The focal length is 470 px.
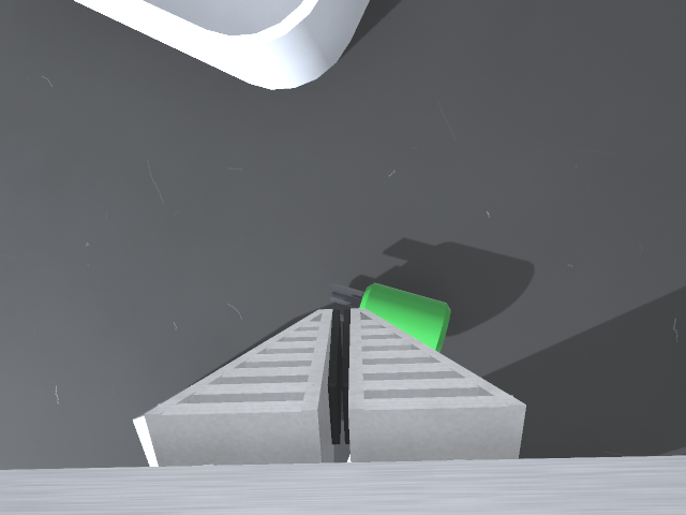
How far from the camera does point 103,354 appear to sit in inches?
9.83

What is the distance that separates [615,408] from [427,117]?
0.153 metres

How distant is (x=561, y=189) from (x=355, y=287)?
10.2 centimetres

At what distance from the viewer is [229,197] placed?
0.233 metres

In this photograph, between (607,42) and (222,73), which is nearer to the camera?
(607,42)

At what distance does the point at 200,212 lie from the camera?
0.237 metres

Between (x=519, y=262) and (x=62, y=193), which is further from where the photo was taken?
(x=62, y=193)

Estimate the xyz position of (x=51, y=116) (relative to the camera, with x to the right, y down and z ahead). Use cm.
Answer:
(-15.7, -7.6, 25.1)

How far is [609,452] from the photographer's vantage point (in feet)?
0.668

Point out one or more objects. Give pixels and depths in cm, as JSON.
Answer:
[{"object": "plug", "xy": [401, 310], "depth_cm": 19.4}]

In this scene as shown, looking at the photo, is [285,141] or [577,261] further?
[285,141]

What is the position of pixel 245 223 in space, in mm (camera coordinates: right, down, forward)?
(-48, -17, 232)

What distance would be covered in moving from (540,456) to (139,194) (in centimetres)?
23.3

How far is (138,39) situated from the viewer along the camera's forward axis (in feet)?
0.788

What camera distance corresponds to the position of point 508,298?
210mm

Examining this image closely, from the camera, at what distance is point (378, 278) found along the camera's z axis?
0.220 m

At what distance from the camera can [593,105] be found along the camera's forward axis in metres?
0.201

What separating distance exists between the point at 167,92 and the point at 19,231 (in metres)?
0.115
